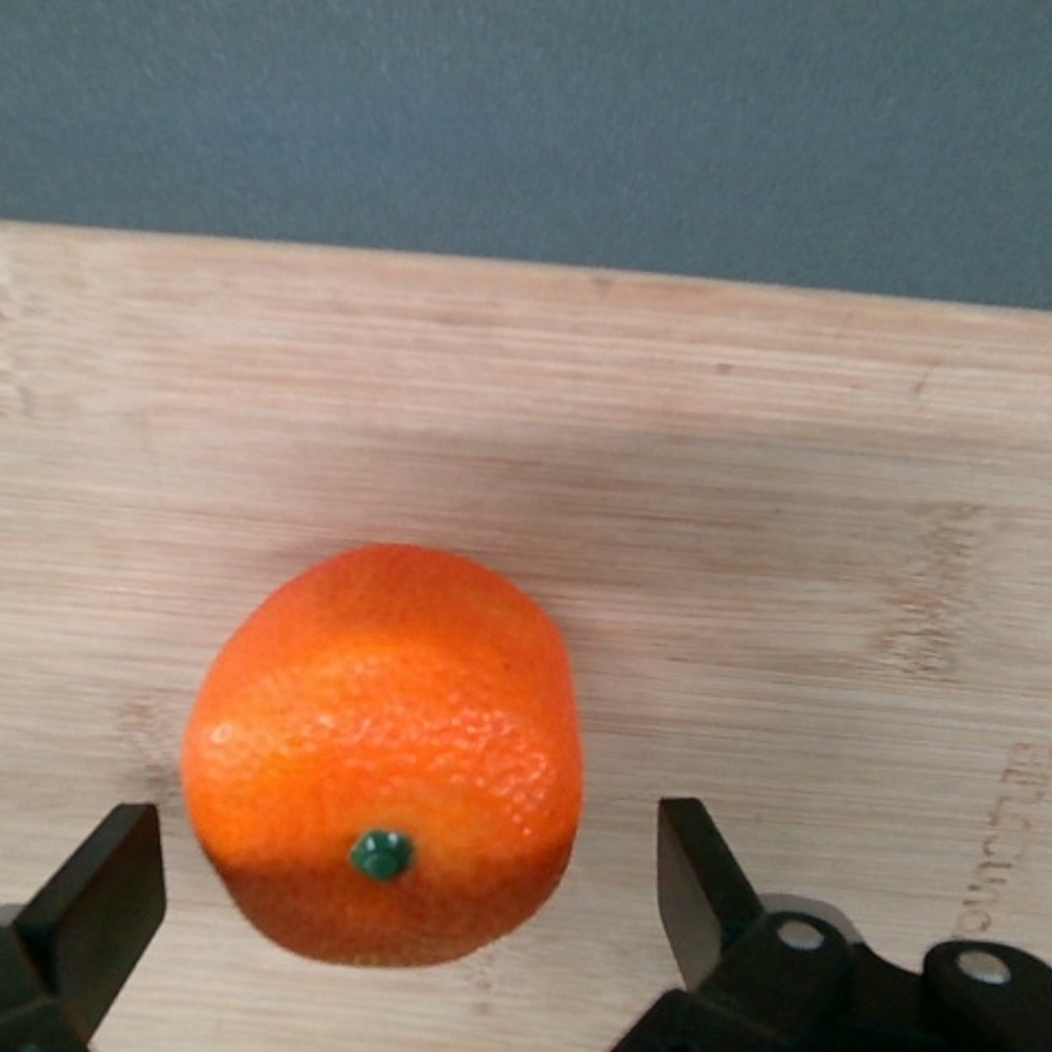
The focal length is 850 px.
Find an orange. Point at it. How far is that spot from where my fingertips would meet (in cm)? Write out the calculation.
Where the fingertips would meet: pixel (413, 856), depth: about 16.4 cm
Orange: pixel (384, 750), depth: about 12.1 cm
Ahead = object depth - fingertip depth = 12.1 - 16.4 = -4.3 cm
Right of the fingertips: about -0.1 cm
Down from the fingertips: about -3.2 cm
Straight-line distance = sqrt(ahead^2 + right^2 + down^2) = sqrt((-4.3)^2 + (-0.1)^2 + (-3.2)^2) = 5.4 cm
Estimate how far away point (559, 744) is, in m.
0.132
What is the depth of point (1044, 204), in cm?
15.2
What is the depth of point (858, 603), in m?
0.167
